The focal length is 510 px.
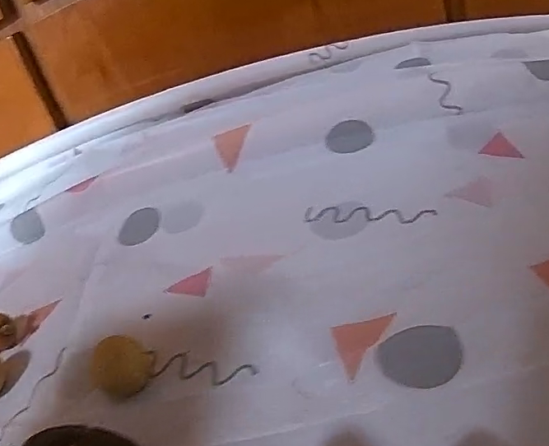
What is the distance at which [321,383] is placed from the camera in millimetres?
171

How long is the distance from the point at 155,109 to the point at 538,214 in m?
0.34

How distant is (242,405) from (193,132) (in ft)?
0.87

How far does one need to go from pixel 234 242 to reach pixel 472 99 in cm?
16.7

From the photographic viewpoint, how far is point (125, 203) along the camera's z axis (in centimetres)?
32.8

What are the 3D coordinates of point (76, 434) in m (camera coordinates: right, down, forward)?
(-0.071, 0.069, 0.156)

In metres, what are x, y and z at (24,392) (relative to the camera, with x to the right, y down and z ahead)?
(-0.125, 0.075, 0.217)

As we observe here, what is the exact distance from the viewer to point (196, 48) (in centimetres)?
44.0

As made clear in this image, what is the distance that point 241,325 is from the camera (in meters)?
0.21

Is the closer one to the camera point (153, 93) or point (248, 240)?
point (248, 240)

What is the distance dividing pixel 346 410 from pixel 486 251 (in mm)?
95

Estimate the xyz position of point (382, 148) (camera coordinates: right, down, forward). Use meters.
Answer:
(0.062, -0.045, 0.293)

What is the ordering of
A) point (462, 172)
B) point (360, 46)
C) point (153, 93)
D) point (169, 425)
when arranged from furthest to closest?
point (153, 93) > point (360, 46) > point (462, 172) > point (169, 425)

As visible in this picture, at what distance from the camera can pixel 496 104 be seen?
0.29 meters

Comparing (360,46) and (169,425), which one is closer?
(169,425)

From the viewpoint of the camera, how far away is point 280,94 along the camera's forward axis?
1.316 feet

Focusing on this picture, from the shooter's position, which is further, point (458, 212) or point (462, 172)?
point (462, 172)

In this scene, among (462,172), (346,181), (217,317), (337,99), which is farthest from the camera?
(337,99)

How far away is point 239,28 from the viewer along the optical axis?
1.411 feet

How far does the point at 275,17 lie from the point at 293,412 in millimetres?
359

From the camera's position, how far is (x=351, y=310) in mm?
198

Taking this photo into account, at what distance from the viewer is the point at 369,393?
0.529 ft

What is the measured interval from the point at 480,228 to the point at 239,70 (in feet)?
0.93
